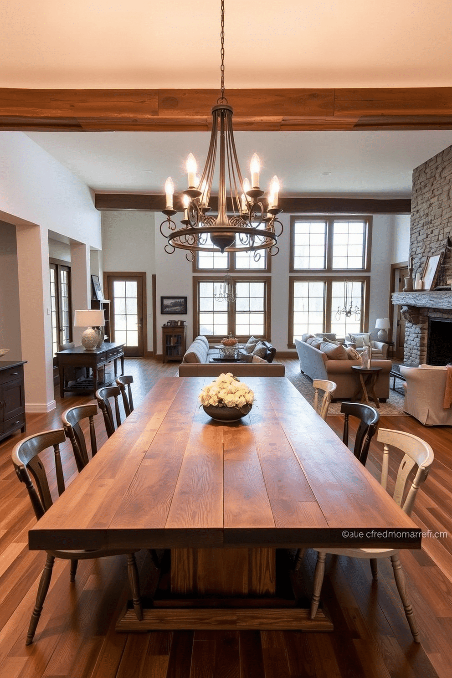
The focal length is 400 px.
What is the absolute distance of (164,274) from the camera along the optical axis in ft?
33.2

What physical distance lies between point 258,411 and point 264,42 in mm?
2660

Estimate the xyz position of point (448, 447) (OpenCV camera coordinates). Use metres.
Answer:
(2.26, 1.10, 4.07)

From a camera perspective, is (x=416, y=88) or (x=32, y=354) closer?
(x=416, y=88)

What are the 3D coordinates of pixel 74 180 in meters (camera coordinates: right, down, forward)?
(-2.49, -2.60, 6.59)

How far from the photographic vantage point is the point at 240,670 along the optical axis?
1.56 metres

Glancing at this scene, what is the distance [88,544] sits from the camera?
49.1 inches

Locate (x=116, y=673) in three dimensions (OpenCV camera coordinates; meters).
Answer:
(-0.42, 1.29, 1.55)

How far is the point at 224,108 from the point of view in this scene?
206 cm

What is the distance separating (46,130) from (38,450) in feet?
10.8

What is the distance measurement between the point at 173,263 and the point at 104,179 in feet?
11.1

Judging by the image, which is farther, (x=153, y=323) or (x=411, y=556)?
(x=153, y=323)

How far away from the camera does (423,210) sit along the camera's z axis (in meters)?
6.24

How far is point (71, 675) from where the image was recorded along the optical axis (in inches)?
61.2

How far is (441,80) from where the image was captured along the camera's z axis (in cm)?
338

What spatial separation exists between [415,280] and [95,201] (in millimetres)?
5967

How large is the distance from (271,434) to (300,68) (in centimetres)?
294

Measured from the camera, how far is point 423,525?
8.58ft

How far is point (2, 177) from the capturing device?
430 centimetres

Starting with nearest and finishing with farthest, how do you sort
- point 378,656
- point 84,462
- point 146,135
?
1. point 378,656
2. point 84,462
3. point 146,135

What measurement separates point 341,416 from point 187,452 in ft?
12.2

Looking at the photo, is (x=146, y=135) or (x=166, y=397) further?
(x=146, y=135)

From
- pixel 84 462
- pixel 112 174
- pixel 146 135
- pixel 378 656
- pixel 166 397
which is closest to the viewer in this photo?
pixel 378 656
